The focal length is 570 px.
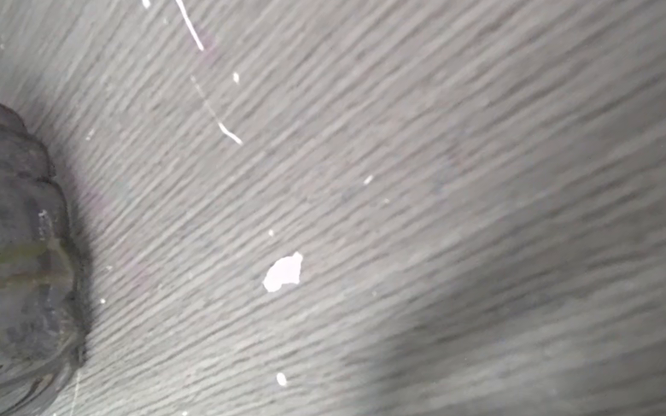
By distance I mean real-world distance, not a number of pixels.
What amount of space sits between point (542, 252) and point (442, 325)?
0.02m

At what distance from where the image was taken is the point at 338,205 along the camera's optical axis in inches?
4.20

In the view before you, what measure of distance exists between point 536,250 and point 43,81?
156mm

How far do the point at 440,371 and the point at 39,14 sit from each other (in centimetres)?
15.1

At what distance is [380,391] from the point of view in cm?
10.6

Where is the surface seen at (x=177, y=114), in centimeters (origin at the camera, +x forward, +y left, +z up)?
(13.7, 3.5, 2.0)

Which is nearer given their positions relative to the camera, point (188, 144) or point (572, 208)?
point (572, 208)

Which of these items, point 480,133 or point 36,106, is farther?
point 36,106

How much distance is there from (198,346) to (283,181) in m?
0.05

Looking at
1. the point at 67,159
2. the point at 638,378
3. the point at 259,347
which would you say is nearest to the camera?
the point at 638,378

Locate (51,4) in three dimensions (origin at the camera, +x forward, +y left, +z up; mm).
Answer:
(169, 77, 53)

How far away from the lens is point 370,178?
0.332ft

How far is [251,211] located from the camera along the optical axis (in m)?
0.12

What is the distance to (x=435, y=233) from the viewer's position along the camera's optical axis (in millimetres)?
93

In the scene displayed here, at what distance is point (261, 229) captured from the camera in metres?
0.12

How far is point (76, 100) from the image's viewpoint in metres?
0.17

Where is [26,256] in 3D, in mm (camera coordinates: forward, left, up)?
(169, 84, -13)

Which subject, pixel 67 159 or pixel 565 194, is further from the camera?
pixel 67 159

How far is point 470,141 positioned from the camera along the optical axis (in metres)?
0.09

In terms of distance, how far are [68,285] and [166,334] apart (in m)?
0.04

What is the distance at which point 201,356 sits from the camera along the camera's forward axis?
144mm

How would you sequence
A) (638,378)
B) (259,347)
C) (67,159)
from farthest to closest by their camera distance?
(67,159) > (259,347) > (638,378)

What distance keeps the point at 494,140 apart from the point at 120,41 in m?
0.10
